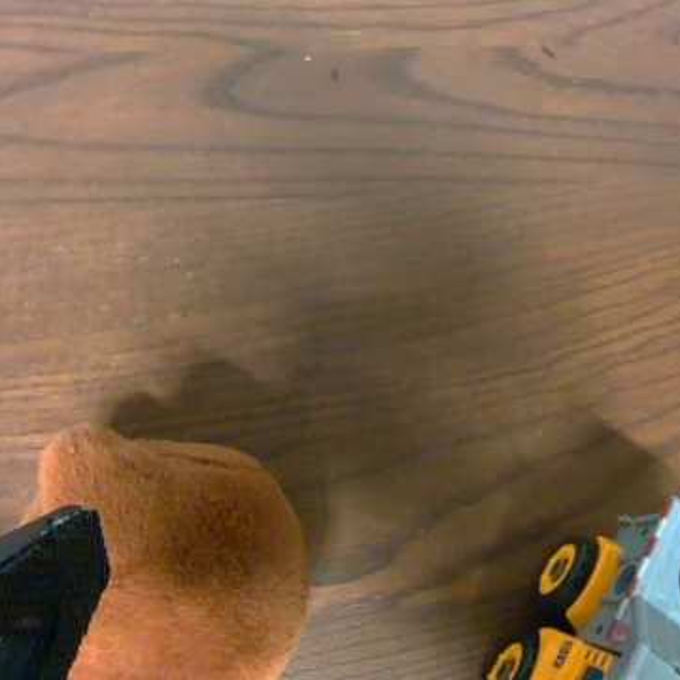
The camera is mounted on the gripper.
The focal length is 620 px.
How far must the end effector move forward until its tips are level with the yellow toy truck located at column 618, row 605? 2.7 inches
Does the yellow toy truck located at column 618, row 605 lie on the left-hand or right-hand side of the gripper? right
